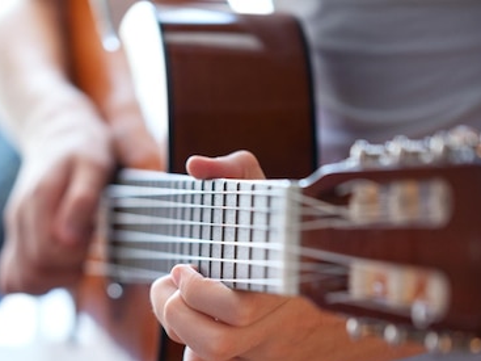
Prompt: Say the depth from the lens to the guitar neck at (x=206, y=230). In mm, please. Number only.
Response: 789

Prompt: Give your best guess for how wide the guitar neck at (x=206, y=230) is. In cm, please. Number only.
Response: 4.8

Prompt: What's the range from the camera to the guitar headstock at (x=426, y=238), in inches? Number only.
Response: 24.4

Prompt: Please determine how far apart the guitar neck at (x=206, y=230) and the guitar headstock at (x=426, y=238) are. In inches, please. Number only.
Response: 7.6

